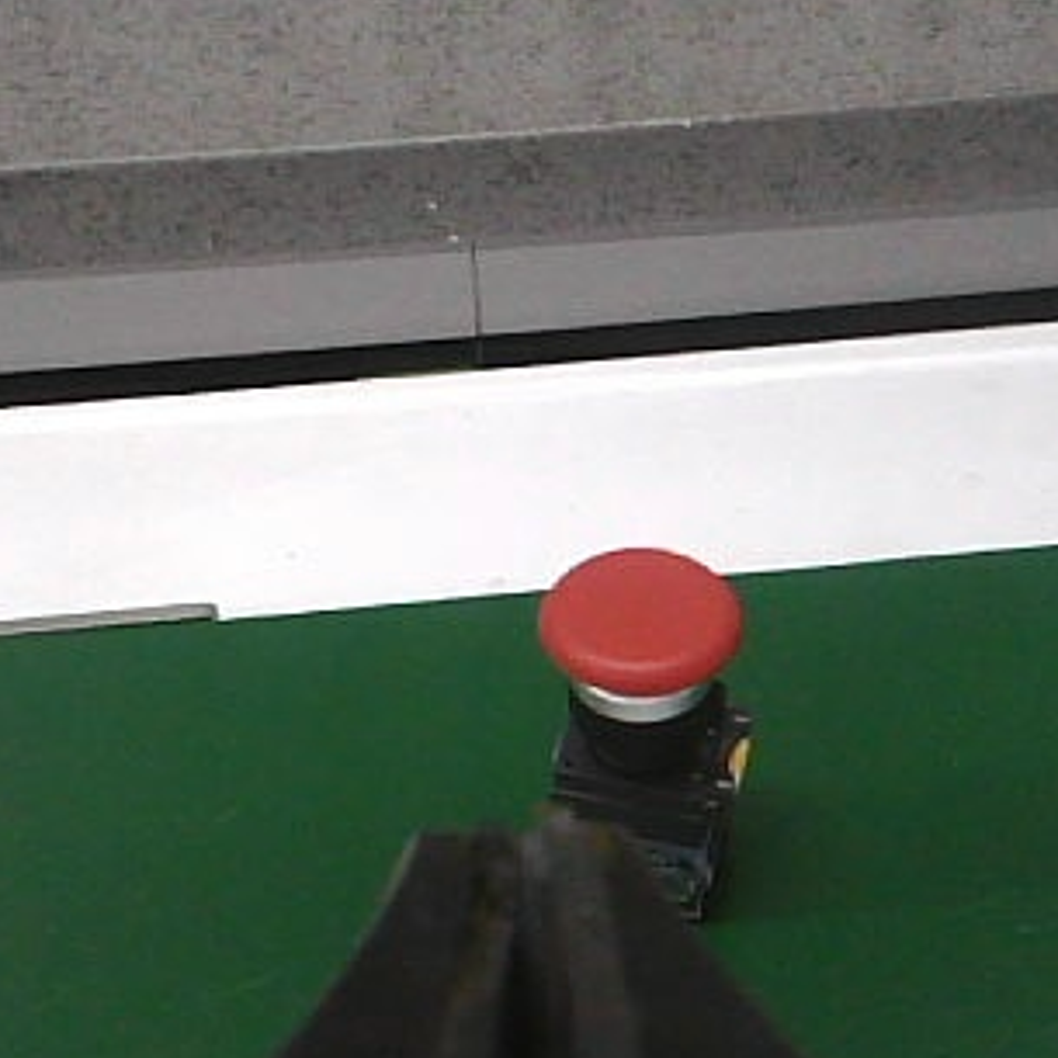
Q1. I'm about to grab the red-capped button seen at (640, 626). How wide is it (cm)? Answer in JSON.
A1. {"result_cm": 3.8}

Q2. distance camera the red-capped button seen at (640, 626)
[cm] Answer in JSON.
A2. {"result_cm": 31.8}

